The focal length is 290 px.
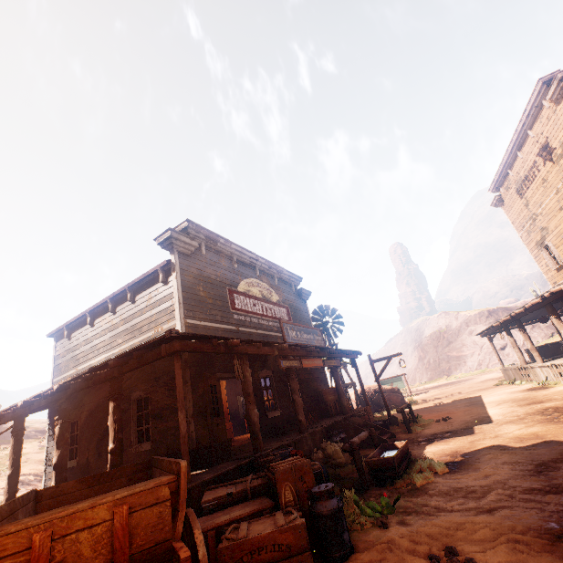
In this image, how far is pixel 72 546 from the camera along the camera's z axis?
1.97 m

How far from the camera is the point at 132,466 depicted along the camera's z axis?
15.7 feet

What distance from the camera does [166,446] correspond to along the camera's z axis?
8185mm

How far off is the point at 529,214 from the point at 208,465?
73.7ft

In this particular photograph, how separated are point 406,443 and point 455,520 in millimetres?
3141

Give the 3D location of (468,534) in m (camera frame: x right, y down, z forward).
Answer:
(2.31, 3.13, 3.58)

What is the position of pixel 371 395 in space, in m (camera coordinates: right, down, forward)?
(6.87, 8.74, 22.18)

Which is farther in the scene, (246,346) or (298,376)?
(298,376)

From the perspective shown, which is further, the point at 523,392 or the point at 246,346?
the point at 523,392

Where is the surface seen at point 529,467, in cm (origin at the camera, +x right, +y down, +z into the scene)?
(436, 328, 510)

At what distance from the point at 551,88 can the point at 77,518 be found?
66.1 ft

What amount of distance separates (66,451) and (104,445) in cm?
198

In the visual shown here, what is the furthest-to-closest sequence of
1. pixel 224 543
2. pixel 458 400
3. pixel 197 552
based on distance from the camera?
1. pixel 458 400
2. pixel 224 543
3. pixel 197 552

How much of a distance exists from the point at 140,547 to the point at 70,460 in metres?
11.8

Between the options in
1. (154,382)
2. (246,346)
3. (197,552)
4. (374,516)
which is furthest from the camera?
(154,382)

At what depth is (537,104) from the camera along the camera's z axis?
14347 mm

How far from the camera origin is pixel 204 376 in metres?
7.85

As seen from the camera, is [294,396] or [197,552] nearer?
[197,552]

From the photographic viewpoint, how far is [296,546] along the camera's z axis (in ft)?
11.3

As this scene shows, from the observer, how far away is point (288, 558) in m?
3.39

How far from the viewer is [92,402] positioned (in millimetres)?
10528

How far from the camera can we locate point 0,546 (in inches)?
72.5

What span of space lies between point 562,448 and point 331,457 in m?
5.15
